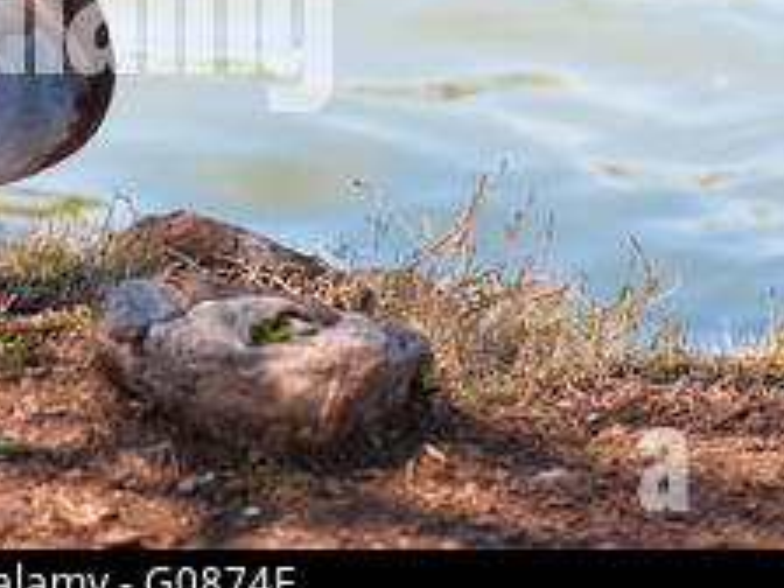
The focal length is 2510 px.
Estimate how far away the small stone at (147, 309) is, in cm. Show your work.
Edge pixels: (95, 336), (174, 285)
Real span ≈ 16.1 cm
Span in the image = sqrt((174 - 95)^2 + (336 - 285)^2) = 94 px
Distance from the camera = focal length * real span / span in the image = 2510 * 16.1 / 94 = 429.9 cm
